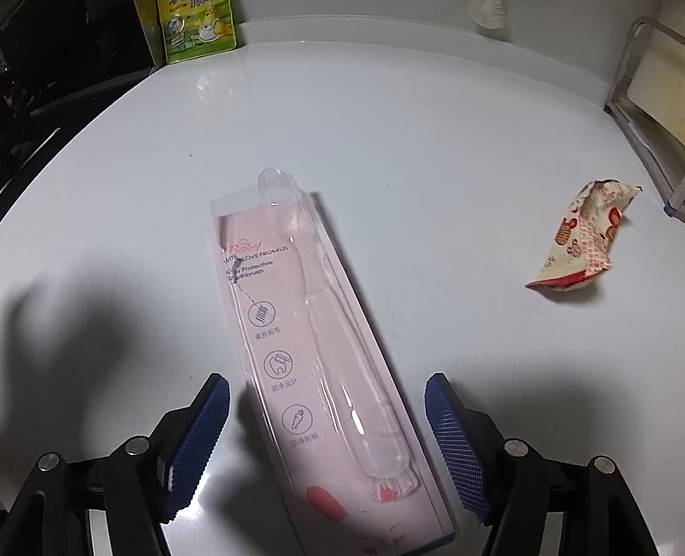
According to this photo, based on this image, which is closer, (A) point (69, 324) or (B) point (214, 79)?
(A) point (69, 324)

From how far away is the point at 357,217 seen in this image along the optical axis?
0.18m

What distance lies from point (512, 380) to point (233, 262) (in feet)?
0.47

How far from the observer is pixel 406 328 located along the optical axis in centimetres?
14.1

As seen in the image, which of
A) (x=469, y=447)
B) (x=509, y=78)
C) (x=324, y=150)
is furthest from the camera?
(x=509, y=78)

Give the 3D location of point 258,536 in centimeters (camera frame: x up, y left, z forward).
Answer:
(-9.6, 3.0, 9.4)

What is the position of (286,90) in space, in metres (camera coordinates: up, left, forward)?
(0.182, 0.052, 0.281)

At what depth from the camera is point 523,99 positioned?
280mm

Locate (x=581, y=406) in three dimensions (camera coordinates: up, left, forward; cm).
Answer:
(-5.6, -11.2, 11.5)

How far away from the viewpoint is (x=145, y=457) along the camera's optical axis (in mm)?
62

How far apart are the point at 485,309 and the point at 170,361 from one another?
14.8 centimetres

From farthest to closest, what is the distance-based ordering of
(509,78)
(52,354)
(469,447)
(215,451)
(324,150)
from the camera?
(509,78), (324,150), (52,354), (215,451), (469,447)

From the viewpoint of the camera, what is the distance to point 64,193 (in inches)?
8.78

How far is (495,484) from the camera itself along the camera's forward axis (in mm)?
62

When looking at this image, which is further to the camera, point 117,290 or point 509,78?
point 509,78

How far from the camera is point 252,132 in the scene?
236 millimetres

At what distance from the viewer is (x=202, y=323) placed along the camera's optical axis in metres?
0.14

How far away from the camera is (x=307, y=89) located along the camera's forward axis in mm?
278

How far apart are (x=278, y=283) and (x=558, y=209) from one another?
0.599 feet

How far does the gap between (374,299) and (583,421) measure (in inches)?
4.61

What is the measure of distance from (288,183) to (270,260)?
58mm

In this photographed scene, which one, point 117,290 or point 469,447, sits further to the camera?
point 117,290

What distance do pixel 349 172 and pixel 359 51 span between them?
0.860 feet
